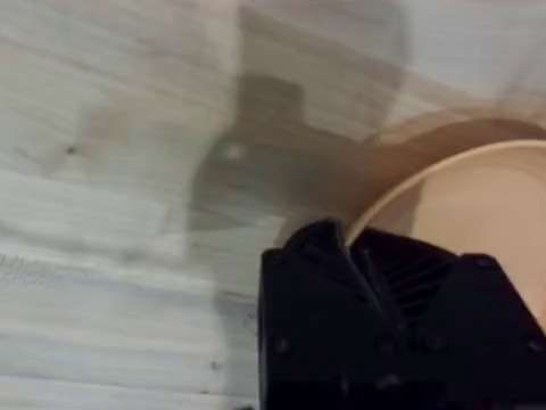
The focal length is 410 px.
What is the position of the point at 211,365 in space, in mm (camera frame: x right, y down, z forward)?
(-38, 99, 253)

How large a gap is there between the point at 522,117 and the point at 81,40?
20.1 centimetres

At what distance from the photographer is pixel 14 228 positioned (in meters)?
0.188

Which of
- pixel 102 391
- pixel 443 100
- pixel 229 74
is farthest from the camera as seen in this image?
pixel 102 391

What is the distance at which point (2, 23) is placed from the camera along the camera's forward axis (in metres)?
0.149

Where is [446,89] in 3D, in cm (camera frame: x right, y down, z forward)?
(7.8, -5.2, 19.2)

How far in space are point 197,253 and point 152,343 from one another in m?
0.068

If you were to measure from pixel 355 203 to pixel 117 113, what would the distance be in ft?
0.397

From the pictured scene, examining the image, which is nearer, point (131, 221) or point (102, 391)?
point (131, 221)

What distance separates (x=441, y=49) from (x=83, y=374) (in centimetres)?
25.5

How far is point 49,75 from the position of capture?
0.160m

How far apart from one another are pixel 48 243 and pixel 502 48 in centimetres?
22.6

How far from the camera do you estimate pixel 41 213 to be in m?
0.187

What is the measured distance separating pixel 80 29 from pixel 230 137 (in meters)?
0.072

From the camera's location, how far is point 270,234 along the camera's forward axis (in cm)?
21.4

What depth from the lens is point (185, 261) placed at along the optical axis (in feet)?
0.699

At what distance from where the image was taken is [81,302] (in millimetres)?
215

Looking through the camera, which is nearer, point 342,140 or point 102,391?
point 342,140

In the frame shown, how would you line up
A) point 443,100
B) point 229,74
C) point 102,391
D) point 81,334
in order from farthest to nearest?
point 102,391
point 81,334
point 443,100
point 229,74

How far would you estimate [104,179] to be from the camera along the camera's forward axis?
7.25 inches

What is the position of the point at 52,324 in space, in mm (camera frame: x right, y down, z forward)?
(-119, 64, 218)

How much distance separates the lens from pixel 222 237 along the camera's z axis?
8.26 inches

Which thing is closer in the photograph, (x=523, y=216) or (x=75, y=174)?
(x=75, y=174)
